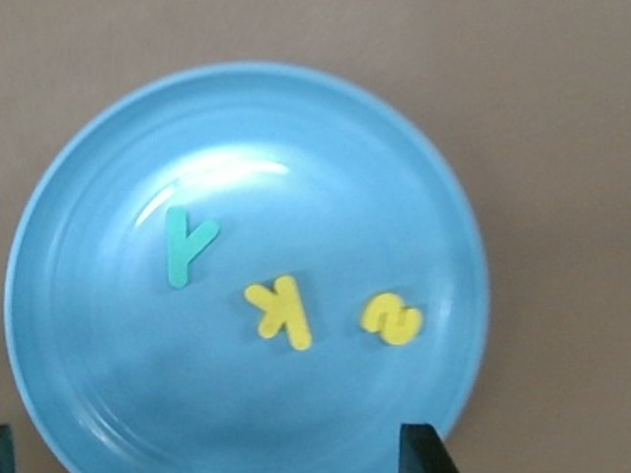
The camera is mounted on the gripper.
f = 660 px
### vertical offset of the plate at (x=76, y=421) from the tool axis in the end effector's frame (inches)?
Shift 1.7 inches down.

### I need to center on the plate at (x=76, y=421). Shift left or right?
Looks like left.

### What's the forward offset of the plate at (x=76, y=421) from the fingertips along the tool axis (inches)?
About 4.0 inches along the axis.

